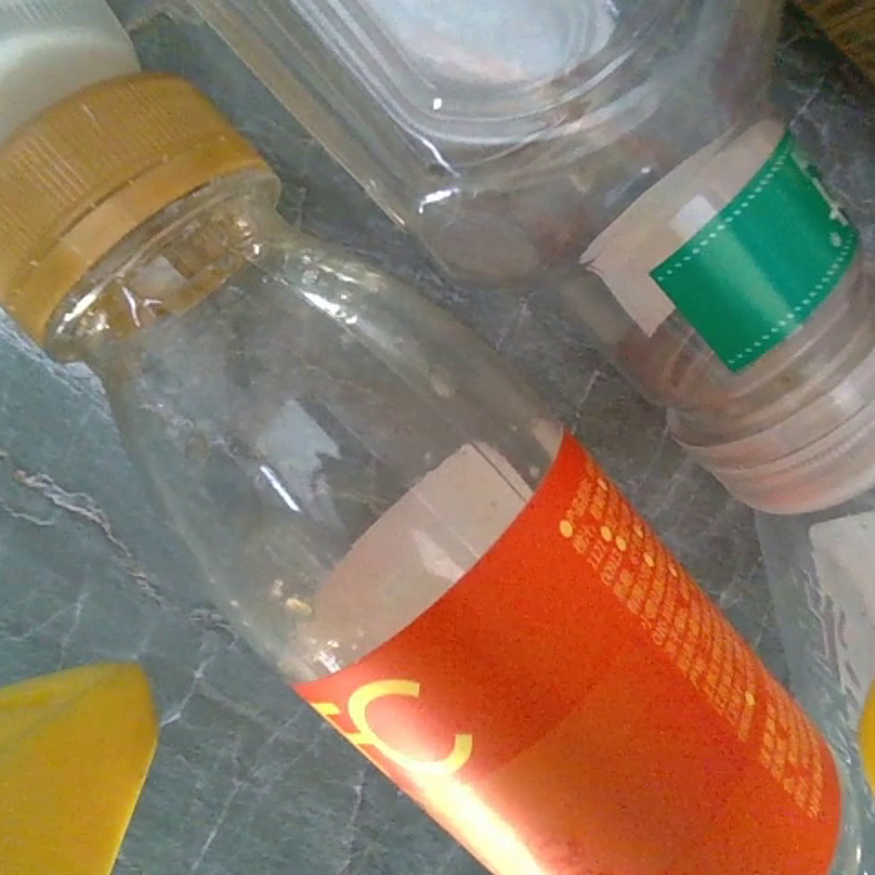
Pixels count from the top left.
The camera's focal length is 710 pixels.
**To set a block down between the green-banded bottle at pixel 755,254 and the orange-labelled bottle at pixel 591,693 in the image, which side of the green-banded bottle at pixel 755,254 should it go on, right or left?
(1) right (2) left**
2

**Suppose the image is rotated 180 degrees. Which of the orange-labelled bottle at pixel 591,693 or the green-banded bottle at pixel 755,254 would end up nearer the bottom edge?
(1) the orange-labelled bottle (2) the green-banded bottle**
2

**If a robot misplaced the orange-labelled bottle at pixel 591,693 onto the green-banded bottle at pixel 755,254's location, which direction in the image fixes it, left or right?
(1) left (2) right**
1

**If the photo is cropped starting at the upper edge, would the orange-labelled bottle at pixel 591,693 be removed before the green-banded bottle at pixel 755,254?
(1) no (2) yes**
1

